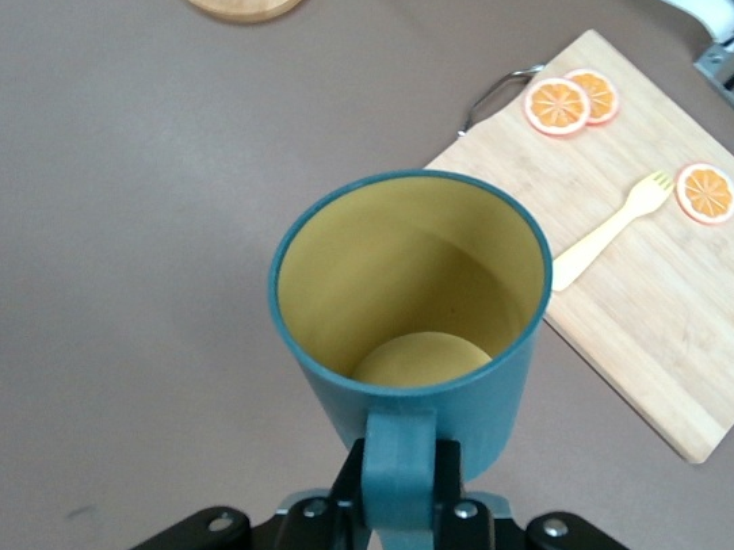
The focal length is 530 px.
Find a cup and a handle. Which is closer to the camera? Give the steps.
Cup: at (411, 279), depth ≈ 21.1 cm
Handle: at (401, 436), depth ≈ 13.4 cm
Comparison: 13.4 < 21.1
Closer: handle
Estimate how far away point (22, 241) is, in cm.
41.1
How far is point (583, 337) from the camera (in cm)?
42.6
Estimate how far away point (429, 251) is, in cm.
20.0
